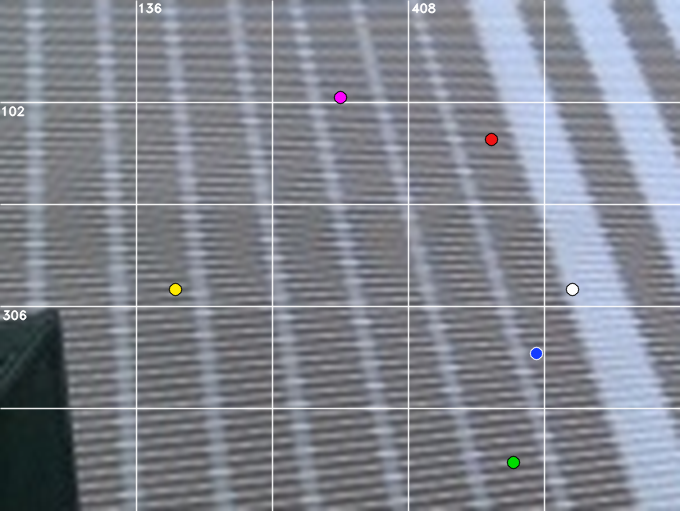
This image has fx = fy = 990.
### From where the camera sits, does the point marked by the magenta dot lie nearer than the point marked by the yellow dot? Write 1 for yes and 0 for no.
0

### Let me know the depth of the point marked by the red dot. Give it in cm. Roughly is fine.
19 centimetres

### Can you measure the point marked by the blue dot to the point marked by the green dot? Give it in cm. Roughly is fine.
2 centimetres

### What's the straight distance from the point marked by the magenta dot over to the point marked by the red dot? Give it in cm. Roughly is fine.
3 centimetres

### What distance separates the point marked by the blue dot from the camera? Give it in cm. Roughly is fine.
16 centimetres

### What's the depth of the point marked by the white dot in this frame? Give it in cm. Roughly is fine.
17 centimetres

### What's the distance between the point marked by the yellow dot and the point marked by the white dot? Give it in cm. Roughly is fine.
7 centimetres

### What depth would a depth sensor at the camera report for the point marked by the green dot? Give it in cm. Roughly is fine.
15 centimetres

